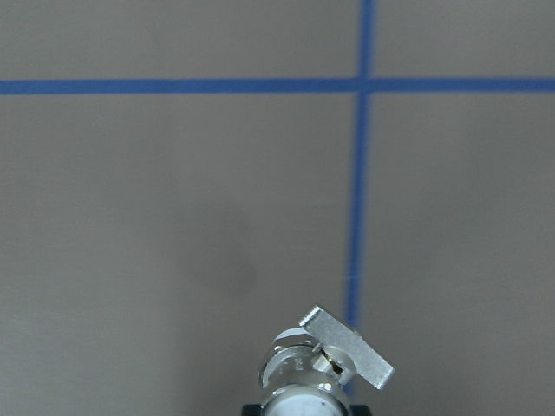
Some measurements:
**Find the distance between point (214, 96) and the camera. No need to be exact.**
28 cm or so.

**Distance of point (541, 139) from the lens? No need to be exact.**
Maybe 28 cm.

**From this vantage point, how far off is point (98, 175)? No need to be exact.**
Estimated at 28 cm.

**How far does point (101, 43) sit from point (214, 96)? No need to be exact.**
I'd say 8 cm.

